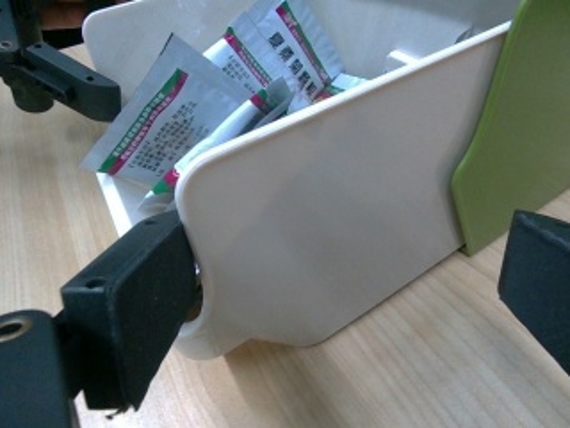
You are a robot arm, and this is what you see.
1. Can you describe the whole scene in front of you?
A white plastic bin with a green panel at its right side sits on a light wood-grain surface. Several silvery sachets with green and pink stripes and printed text are inside it. Black gripper jaws are on either side at the bottom of the view, and another black mechanical part is at the upper left.
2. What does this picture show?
It shows a white bin holding printed foil sachets on a light wood-grain surface, with black gripper jaws close to it.
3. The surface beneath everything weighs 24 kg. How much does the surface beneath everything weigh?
It weighs 24 kg.
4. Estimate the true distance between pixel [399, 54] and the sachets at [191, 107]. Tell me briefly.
Roughly 10.5 centimeters in a straight line.
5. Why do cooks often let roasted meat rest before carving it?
Resting helps the meat hold on to more of its juices when it is cut.
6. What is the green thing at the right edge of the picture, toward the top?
A green panel with a curved edge
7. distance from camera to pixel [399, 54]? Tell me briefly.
Estimated at 18.9 centimeters.
